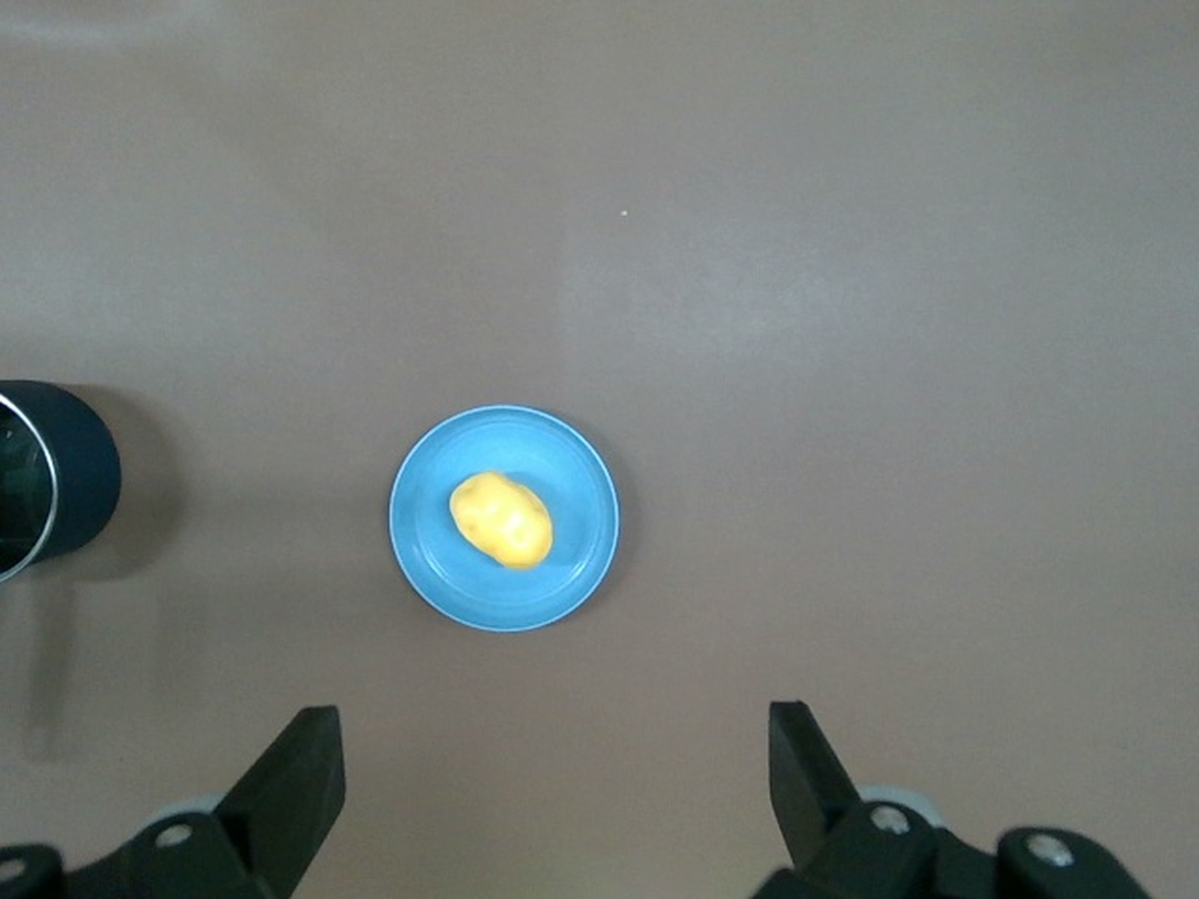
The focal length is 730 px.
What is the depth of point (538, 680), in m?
0.66
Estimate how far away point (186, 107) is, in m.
0.61
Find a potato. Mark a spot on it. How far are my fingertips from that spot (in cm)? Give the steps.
Where the fingertips would meet: at (556, 716), depth ~ 16.4 cm
Potato: at (499, 519), depth ~ 58.9 cm
Forward = object depth - fingertip depth = 58.9 - 16.4 = 42.5 cm
Right of the fingertips ~ -7.4 cm
Down from the fingertips ~ -0.5 cm
Distance = sqrt(forward**2 + right**2 + down**2) = sqrt(42.5**2 + (-7.4)**2 + (-0.5)**2) = 43.1 cm
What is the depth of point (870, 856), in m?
0.10
